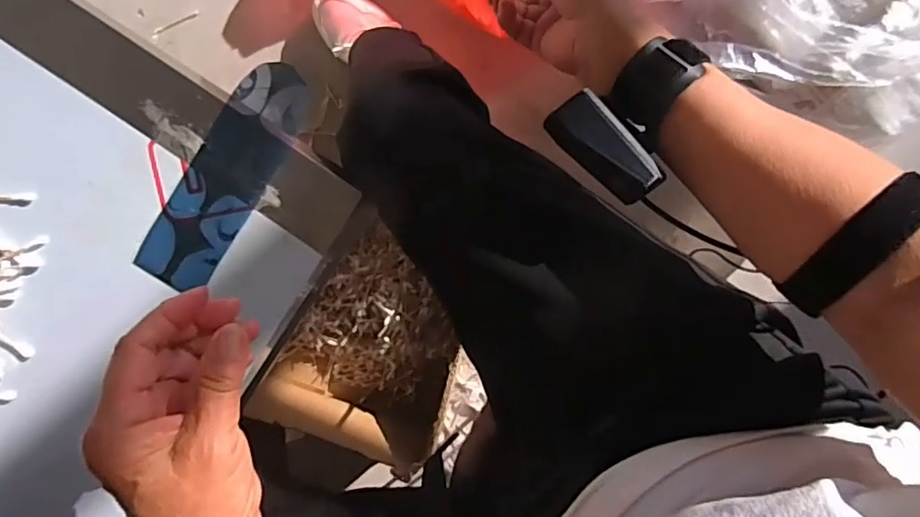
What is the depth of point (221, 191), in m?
0.425
